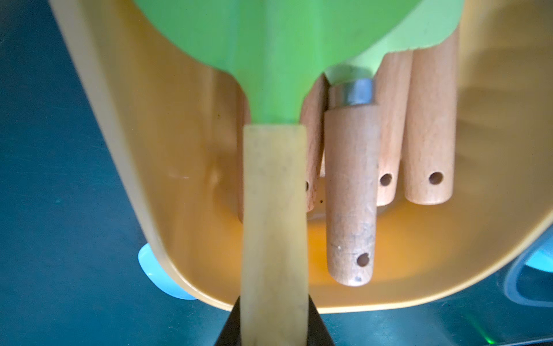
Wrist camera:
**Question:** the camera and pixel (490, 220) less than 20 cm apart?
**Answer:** Yes.

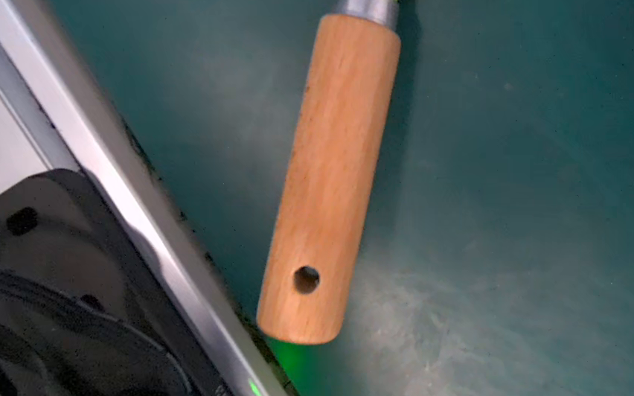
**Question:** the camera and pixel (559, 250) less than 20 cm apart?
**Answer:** Yes.

